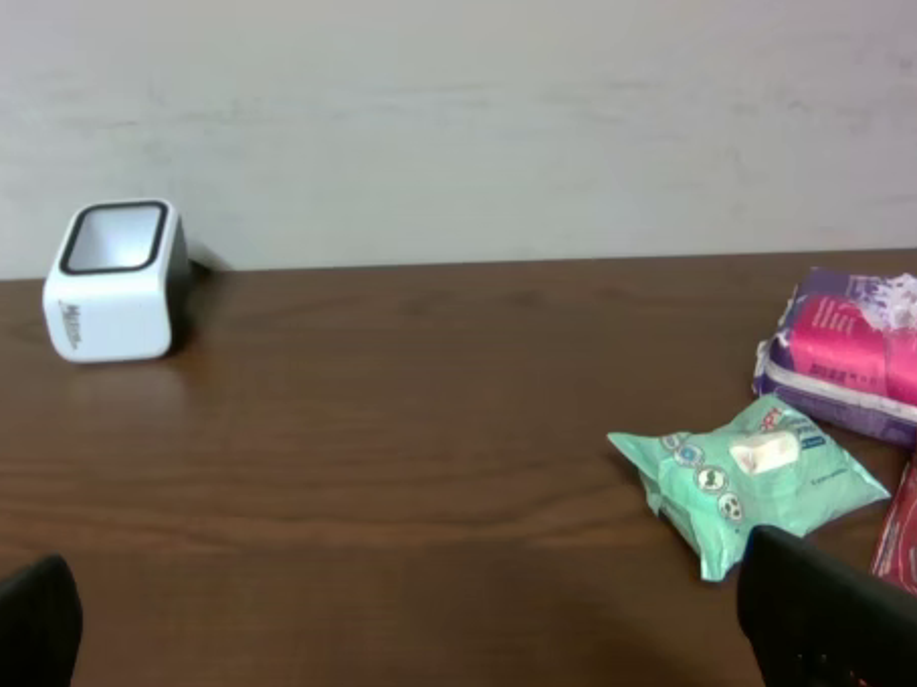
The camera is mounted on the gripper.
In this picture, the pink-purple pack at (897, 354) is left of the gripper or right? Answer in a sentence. The answer is right.
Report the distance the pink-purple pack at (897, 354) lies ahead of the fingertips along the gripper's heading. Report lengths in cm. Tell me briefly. Around 25.4 centimeters to go.
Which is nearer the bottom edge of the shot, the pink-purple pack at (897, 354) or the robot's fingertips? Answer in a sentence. The robot's fingertips are nearer the bottom of the shot than the pink-purple pack at (897, 354).
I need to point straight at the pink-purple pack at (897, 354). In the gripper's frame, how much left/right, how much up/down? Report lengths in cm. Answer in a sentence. Aligning the claw with the pink-purple pack at (897, 354) in the gripper frame takes 27.4 centimeters to the right and 7.2 centimeters down.
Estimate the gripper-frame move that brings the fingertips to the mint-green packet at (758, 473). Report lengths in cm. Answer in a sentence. You'd move 17.1 centimeters to the right, 10.4 centimeters down and 18.6 centimeters forward.
